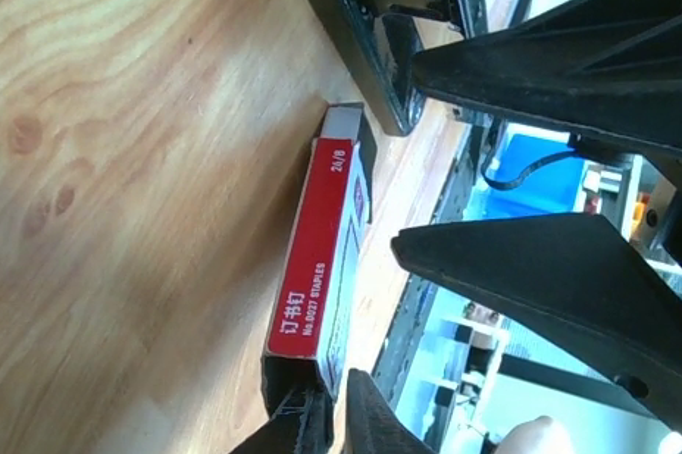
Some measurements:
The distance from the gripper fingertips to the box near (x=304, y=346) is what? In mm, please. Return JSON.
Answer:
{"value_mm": 29}
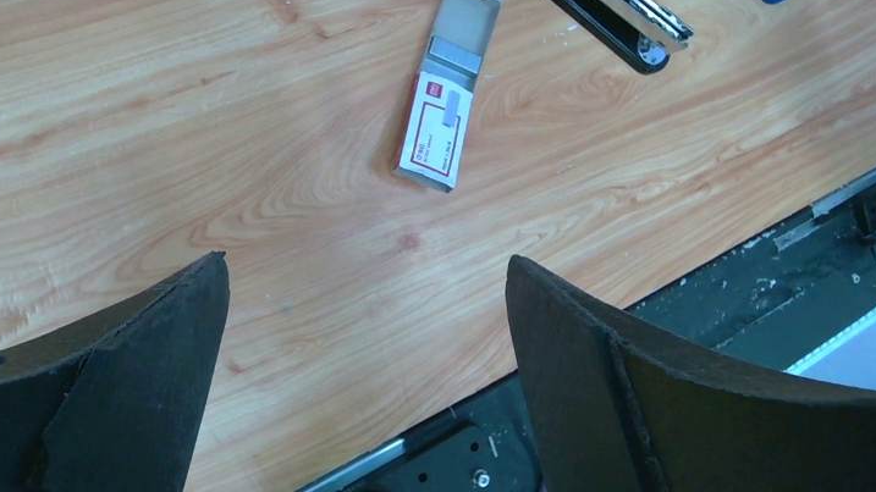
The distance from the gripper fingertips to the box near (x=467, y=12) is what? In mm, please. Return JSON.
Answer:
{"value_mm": 254}
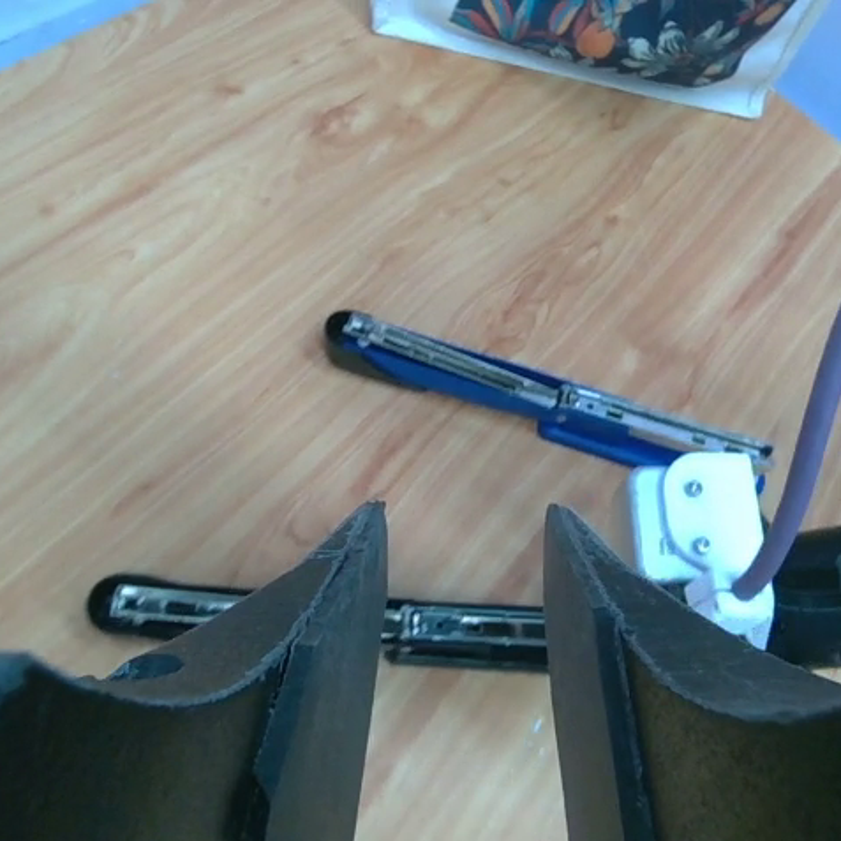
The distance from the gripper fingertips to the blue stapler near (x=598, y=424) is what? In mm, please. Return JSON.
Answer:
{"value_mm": 311}
